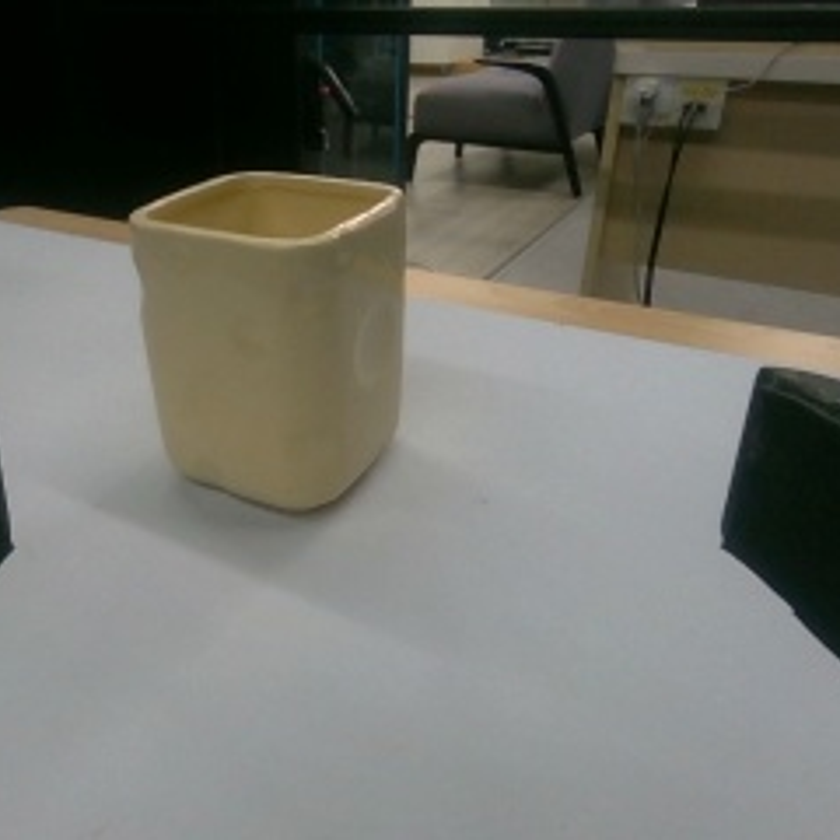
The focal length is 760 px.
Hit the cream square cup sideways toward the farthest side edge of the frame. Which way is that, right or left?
Right.
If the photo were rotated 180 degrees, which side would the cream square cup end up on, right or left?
Right.
